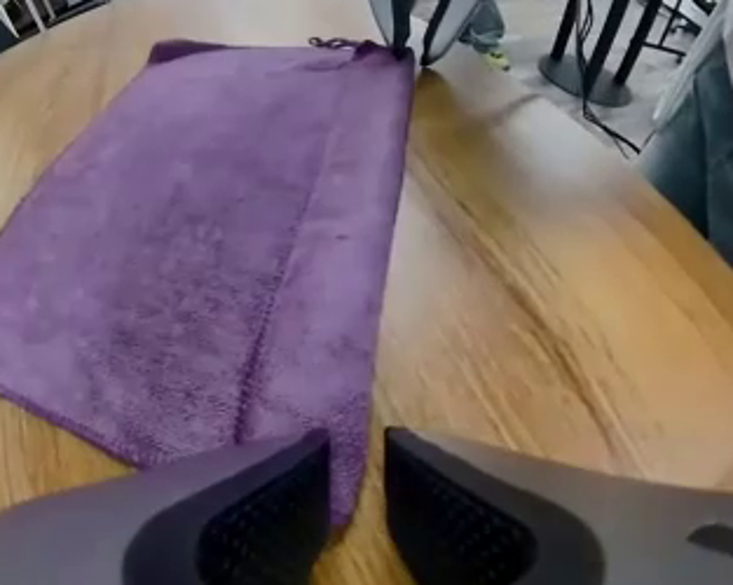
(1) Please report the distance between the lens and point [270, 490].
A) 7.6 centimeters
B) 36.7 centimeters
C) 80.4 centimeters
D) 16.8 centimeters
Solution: A
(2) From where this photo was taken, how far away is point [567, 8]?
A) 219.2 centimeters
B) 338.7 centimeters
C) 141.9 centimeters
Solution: C
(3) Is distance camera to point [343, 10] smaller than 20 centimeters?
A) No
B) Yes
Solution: A
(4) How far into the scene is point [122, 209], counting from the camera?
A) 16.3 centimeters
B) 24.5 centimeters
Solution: A
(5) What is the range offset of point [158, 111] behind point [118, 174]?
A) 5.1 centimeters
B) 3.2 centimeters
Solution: B
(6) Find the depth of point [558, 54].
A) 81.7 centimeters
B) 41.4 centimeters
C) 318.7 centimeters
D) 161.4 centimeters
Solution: D
